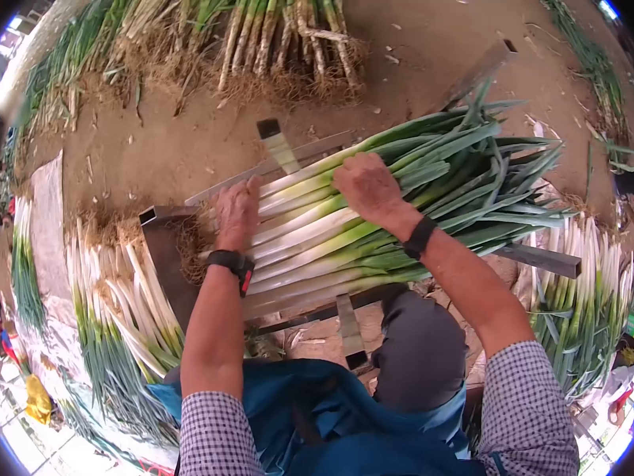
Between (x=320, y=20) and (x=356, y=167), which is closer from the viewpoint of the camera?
(x=356, y=167)

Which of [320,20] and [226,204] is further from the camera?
[320,20]

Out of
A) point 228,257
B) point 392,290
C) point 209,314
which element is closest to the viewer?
point 209,314

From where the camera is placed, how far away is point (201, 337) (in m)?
0.264

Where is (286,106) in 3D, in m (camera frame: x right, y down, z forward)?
(-0.088, -0.386, 0.637)

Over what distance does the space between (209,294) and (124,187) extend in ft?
2.412

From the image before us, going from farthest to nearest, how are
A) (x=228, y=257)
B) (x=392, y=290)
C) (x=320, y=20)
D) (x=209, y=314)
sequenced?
1. (x=320, y=20)
2. (x=392, y=290)
3. (x=228, y=257)
4. (x=209, y=314)

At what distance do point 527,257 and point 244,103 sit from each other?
81.6 centimetres

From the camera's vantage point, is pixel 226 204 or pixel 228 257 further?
pixel 226 204

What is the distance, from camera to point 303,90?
2.027ft

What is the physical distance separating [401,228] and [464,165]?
0.652 feet

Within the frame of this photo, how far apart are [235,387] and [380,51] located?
934mm

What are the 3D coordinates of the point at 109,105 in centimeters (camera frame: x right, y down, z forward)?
(-87.4, -56.0, 62.5)

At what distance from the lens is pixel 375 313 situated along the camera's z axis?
0.674m

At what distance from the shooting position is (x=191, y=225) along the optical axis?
444 mm

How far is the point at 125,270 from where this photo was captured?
0.637 m

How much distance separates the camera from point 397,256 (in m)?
0.414

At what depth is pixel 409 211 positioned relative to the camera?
354 millimetres

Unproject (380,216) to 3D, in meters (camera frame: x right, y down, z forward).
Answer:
(0.096, -0.033, 0.362)

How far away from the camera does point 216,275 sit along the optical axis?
33.0 centimetres

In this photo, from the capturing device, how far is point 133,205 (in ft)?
2.274

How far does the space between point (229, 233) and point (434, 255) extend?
317 millimetres

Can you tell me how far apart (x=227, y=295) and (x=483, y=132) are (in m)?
0.517
